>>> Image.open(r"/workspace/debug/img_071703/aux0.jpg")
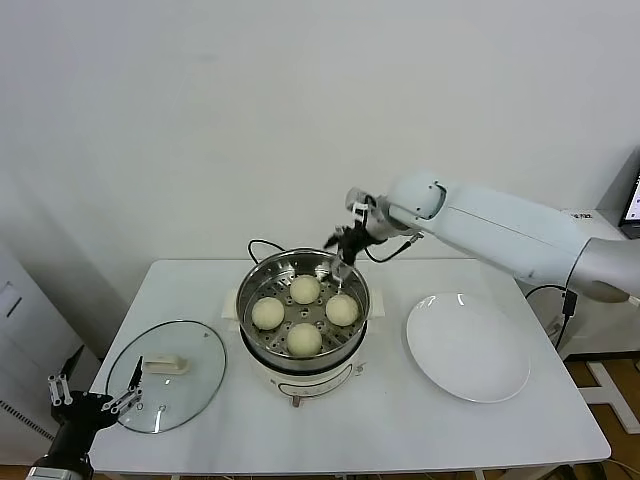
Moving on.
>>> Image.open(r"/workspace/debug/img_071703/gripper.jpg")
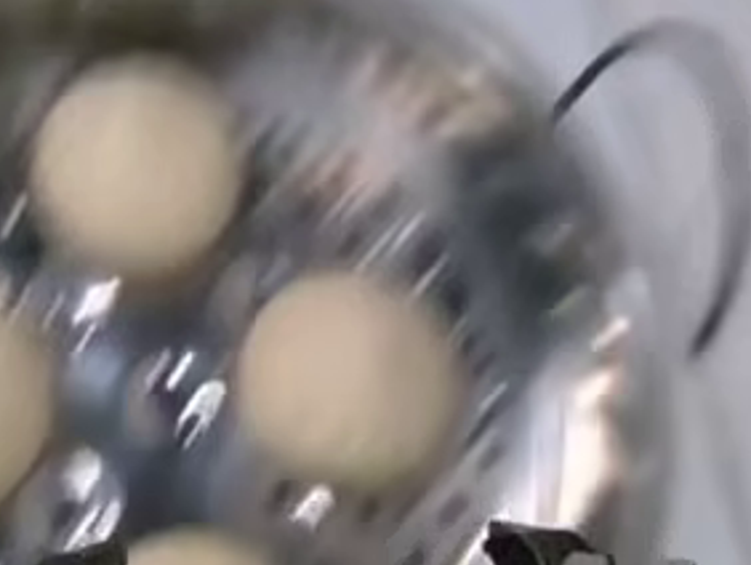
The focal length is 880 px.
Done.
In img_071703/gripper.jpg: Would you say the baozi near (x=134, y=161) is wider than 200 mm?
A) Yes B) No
B) No
